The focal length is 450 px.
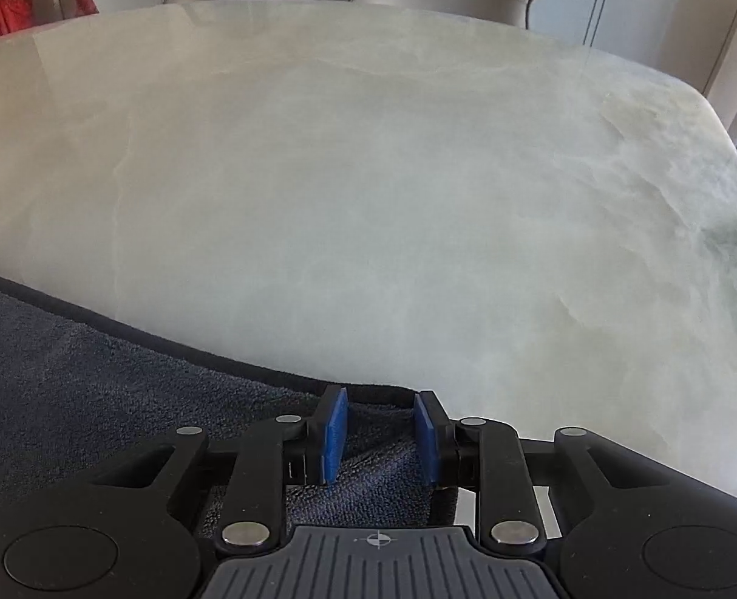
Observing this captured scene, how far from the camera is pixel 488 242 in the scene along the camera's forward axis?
222mm

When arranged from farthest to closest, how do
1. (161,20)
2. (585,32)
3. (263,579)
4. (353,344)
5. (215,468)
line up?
(585,32), (161,20), (353,344), (215,468), (263,579)

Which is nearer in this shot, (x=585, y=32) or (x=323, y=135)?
(x=323, y=135)

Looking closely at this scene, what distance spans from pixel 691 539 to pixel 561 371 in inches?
5.49

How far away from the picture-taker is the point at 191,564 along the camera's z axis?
1.93 inches

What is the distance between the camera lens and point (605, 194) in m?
0.25

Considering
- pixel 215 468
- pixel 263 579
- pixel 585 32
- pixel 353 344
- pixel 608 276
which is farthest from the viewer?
pixel 585 32

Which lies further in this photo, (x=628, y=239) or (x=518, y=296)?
(x=628, y=239)

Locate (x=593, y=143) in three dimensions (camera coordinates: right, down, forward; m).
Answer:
(0.157, -0.109, 0.278)

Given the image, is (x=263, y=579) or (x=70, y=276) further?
(x=70, y=276)

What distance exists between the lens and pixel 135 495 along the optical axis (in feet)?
0.20

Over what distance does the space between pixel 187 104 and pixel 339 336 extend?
8.89 inches

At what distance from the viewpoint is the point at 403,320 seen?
19.6 centimetres

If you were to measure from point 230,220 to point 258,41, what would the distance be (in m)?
0.23

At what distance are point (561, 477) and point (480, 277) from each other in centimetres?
13.9

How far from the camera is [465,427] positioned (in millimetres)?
98

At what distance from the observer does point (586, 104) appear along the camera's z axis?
30.9 cm

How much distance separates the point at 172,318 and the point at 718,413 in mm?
264

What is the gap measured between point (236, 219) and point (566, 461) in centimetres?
19.9

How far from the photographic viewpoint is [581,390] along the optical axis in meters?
0.18

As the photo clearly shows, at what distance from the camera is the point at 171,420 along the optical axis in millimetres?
164

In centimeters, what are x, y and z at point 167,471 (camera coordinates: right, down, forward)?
(-3.6, 3.1, 7.2)

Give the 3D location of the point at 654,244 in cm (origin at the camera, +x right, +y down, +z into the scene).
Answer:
(16.5, -3.2, 22.5)
